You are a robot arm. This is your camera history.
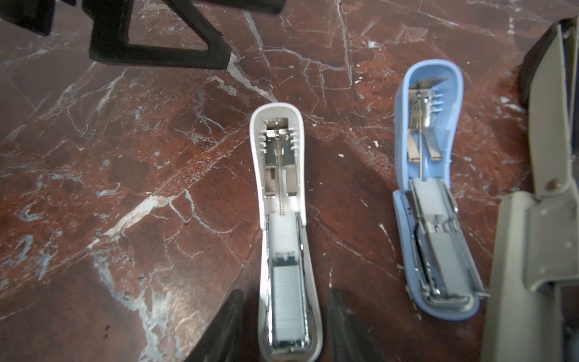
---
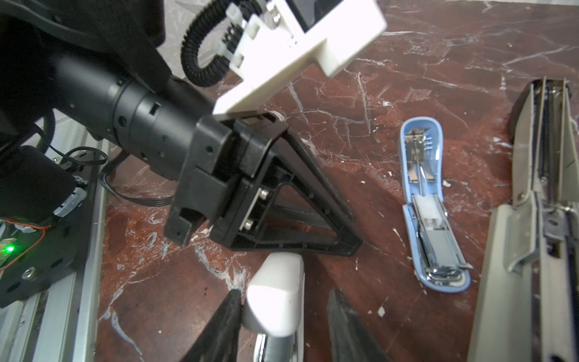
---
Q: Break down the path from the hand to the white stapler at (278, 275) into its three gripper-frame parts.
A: The white stapler at (278, 275) is 1mm left, 7mm up and 6mm forward.
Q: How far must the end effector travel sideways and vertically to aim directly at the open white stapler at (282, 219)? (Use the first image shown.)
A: 1mm right and 27mm up to line up with the open white stapler at (282, 219).
